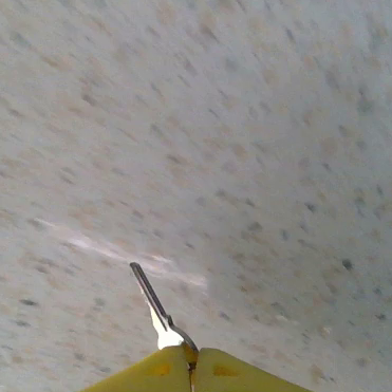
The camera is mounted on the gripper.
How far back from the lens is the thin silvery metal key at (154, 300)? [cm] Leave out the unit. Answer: 12.2
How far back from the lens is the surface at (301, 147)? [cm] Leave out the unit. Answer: 10.6
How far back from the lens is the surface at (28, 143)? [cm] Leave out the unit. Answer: 12.6
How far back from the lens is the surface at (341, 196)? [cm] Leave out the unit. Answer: 10.6
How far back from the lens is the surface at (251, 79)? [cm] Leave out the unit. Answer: 10.6
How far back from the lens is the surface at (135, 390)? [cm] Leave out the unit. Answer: 7.1
